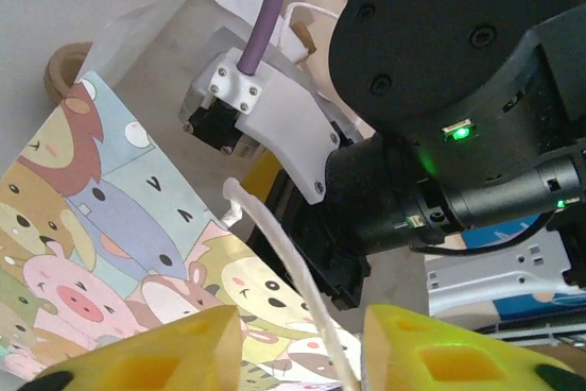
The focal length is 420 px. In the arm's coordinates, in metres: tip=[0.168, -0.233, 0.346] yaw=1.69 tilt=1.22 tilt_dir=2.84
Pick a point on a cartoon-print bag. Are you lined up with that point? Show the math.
Cartoon-print bag: at (93, 247)
Spot straight below the gripper: below the image
Offset right in the image ≈ -0.008 m
Offset up in the image ≈ 0.049 m
Image right, in the arm's axes = (cos(yaw), sin(yaw)) = (cos(1.69), sin(1.69)) = (-0.119, 0.993)
Image up, in the arm's axes = (-sin(yaw), cos(yaw)) = (-0.993, -0.119)
Move = offset right × image right + offset up × image up = -0.008 × (-0.119, 0.993) + 0.049 × (-0.993, -0.119) = (-0.048, -0.014) m
New position = tip + move = (0.168, -0.233) + (-0.048, -0.014) = (0.120, -0.247) m
Distance to move = √((-0.048)² + (-0.014)²) = 0.050 m
Lined up (within 0.02 m)? 0.050 ≥ 0.02, so no
